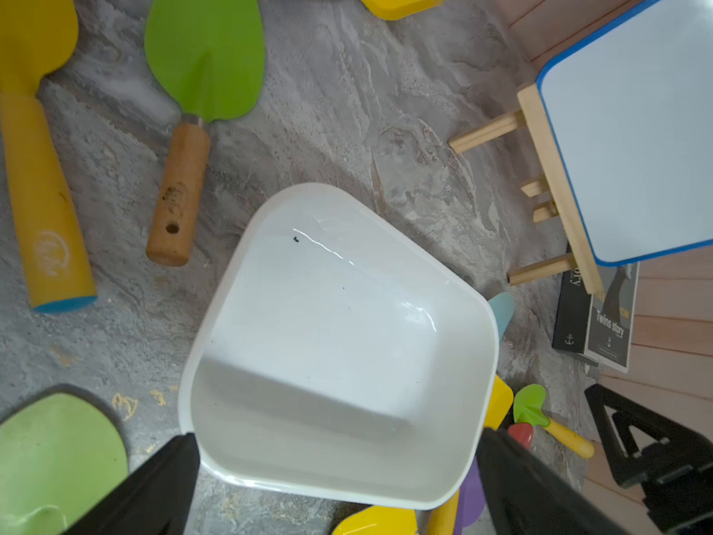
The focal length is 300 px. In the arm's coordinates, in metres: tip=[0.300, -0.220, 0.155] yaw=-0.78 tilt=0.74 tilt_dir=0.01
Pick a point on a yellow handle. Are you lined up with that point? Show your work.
Yellow handle: pixel (59, 281)
Going straight down, the gripper lands at: (232, 356)
Error right in the image ≈ -0.087 m
Error up in the image ≈ 0.049 m
Image right, in the arm's axes = (cos(yaw), sin(yaw)) = (cos(-0.78), sin(-0.78)) = (0.711, -0.703)
Image up, in the arm's axes = (-sin(yaw), cos(yaw)) = (0.703, 0.711)
Move = error right × image right + error up × image up = -0.087 × (0.711, -0.703) + 0.049 × (0.703, 0.711) = (-0.027, 0.096) m
Goal = tip + move = (0.300, -0.220) + (-0.027, 0.096) = (0.273, -0.124) m
Length of the move = √((-0.027)² + 0.096²) = 0.100 m
Lined up (within 0.02 m)? 0.100 ≥ 0.02, so no
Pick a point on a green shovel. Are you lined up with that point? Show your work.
Green shovel: pixel (205, 51)
Going straight down, the gripper lands at: (232, 356)
Error right in the image ≈ -0.022 m
Error up in the image ≈ 0.190 m
Image right, in the arm's axes = (cos(yaw), sin(yaw)) = (cos(-0.78), sin(-0.78)) = (0.711, -0.703)
Image up, in the arm's axes = (-sin(yaw), cos(yaw)) = (0.703, 0.711)
Move = error right × image right + error up × image up = -0.022 × (0.711, -0.703) + 0.190 × (0.703, 0.711) = (0.118, 0.151) m
Goal = tip + move = (0.300, -0.220) + (0.118, 0.151) = (0.418, -0.069) m
Length of the move = √(0.118² + 0.151²) = 0.192 m
Lined up (within 0.02 m)? 0.192 ≥ 0.02, so no
